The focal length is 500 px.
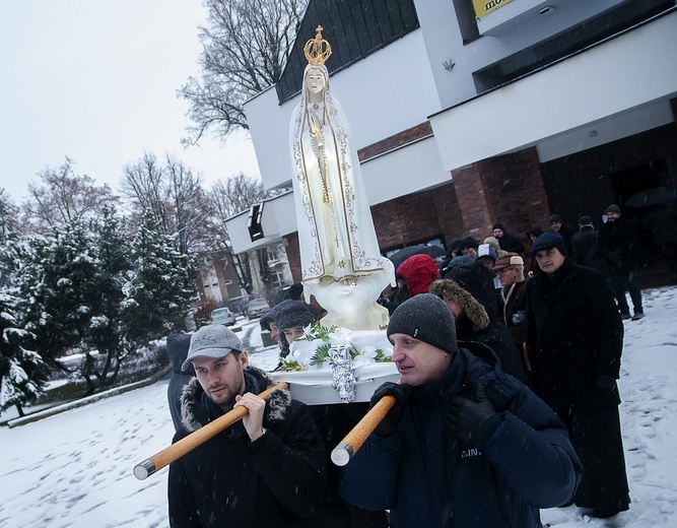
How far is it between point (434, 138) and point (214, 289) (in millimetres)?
51702

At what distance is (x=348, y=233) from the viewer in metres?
4.38

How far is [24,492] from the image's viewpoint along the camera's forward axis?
6.41 metres

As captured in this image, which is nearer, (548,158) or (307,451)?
(307,451)

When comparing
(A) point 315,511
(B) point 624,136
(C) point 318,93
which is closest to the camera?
(A) point 315,511

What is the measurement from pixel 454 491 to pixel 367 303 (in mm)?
2606

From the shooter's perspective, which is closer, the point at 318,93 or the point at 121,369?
the point at 318,93

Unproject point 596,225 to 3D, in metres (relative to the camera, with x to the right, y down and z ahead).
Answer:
(5.91, -0.87, 11.51)

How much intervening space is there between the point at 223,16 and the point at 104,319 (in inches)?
601

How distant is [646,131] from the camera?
405 inches

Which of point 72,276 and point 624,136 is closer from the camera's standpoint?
point 624,136

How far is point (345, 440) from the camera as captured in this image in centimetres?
133

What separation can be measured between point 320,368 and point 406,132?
12.2 metres

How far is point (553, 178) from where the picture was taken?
1155 centimetres

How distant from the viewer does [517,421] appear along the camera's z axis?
1557mm

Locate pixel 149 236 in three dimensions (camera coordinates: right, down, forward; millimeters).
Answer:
(-6154, -910, 16359)

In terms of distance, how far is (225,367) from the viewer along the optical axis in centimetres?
219

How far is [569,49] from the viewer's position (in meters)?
11.5

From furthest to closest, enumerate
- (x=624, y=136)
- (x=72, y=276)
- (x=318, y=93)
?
(x=72, y=276) > (x=624, y=136) > (x=318, y=93)

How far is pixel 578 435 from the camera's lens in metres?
3.28

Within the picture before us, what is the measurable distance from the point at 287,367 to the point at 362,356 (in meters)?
0.54

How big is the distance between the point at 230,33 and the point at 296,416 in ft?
78.0

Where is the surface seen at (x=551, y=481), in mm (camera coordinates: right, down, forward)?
(662, 677, 1560)
